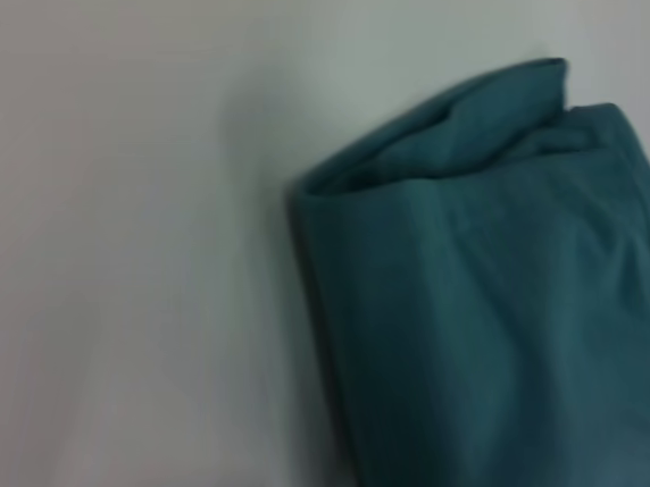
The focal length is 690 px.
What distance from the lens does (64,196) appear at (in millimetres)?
132

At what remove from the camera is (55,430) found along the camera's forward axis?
131 millimetres

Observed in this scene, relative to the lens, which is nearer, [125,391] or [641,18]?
[125,391]

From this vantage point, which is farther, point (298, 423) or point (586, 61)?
point (586, 61)

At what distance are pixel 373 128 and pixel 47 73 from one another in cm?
12.1

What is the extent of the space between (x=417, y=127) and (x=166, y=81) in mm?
125

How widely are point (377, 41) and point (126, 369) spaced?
142 mm

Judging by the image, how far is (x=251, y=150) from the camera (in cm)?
17.8

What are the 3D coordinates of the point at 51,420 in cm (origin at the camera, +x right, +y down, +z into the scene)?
(-5.1, 3.3, 13.0)

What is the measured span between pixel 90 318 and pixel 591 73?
0.433 meters

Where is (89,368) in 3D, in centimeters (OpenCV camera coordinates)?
(-4.6, 2.5, 13.7)

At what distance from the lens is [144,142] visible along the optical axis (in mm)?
148

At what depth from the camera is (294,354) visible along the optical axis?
195mm

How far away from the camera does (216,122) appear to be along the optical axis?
0.167m

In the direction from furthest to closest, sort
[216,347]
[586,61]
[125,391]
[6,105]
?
[586,61], [216,347], [125,391], [6,105]

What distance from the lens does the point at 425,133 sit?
10.33 inches

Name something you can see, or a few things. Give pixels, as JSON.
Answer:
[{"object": "folded shirt", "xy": [496, 307]}]

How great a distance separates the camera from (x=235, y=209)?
173 mm
